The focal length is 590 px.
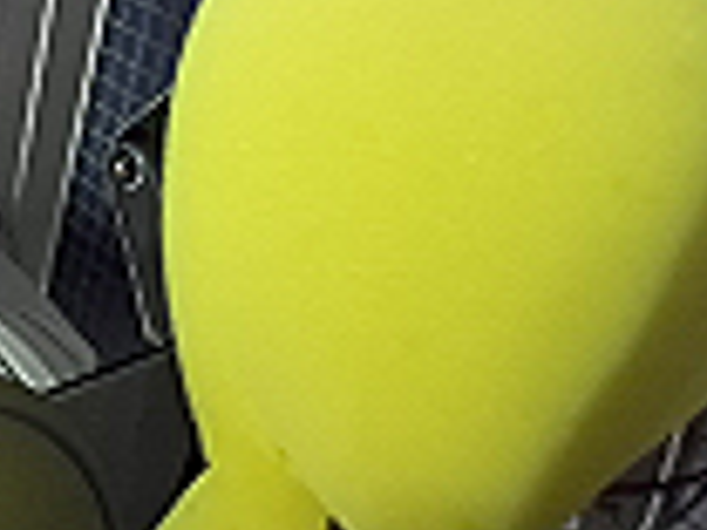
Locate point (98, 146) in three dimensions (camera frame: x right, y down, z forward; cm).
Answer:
(-46.3, -21.7, 103.7)

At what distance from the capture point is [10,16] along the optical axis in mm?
922

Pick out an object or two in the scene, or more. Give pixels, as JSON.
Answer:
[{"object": "sponge", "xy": [486, 234]}]

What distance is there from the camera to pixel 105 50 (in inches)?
38.94

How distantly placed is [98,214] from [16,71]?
0.281m

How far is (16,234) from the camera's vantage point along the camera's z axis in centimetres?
109.2

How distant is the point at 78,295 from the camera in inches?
45.53

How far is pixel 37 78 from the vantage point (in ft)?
3.293

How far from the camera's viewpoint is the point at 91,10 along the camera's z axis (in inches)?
38.62

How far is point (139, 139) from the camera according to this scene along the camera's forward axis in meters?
0.692

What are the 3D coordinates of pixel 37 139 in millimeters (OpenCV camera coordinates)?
(-580, -232, 1035)

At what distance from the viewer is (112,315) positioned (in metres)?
1.120
